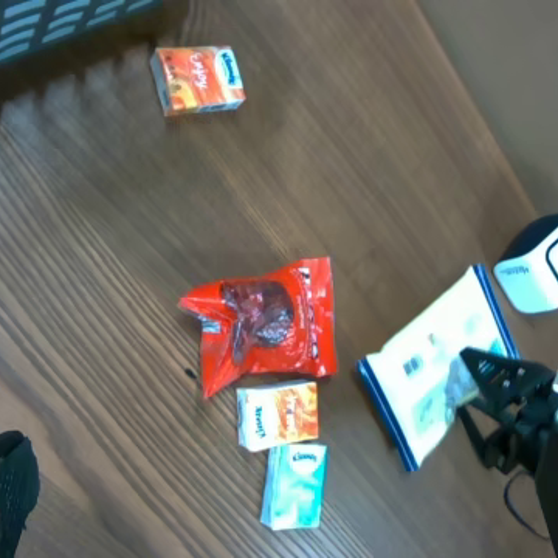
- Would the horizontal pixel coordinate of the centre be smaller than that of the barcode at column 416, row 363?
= yes
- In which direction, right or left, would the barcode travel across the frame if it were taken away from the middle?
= right
